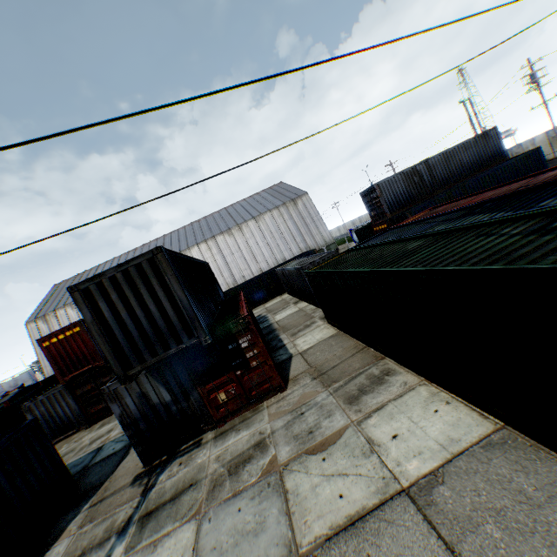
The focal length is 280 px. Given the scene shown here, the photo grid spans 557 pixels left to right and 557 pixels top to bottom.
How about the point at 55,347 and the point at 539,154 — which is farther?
the point at 539,154

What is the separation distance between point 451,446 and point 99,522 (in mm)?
9110

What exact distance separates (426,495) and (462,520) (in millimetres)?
564

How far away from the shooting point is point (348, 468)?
551cm

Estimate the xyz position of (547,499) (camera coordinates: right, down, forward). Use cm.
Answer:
(353, 289, 365)

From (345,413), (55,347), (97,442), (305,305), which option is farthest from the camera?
(305,305)

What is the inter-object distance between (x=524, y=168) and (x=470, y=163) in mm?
3622

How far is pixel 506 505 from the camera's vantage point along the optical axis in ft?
12.4

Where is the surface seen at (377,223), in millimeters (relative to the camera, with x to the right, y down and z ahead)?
(8435, -4719, 23781)

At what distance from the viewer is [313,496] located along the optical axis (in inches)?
208

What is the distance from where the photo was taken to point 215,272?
43906 millimetres

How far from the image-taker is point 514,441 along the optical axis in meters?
4.53

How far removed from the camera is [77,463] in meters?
12.2

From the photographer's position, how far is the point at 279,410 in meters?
8.71

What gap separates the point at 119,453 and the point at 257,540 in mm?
8939

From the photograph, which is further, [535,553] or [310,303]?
[310,303]

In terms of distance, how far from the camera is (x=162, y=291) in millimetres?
7605

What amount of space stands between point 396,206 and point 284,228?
81.9ft

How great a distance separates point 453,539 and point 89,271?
60867mm

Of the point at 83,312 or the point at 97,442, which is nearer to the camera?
the point at 83,312

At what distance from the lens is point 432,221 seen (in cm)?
1079

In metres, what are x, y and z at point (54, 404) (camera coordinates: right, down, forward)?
(-13.15, 7.38, 16.34)

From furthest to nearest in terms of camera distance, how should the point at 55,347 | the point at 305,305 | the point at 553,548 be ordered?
the point at 305,305 > the point at 55,347 > the point at 553,548
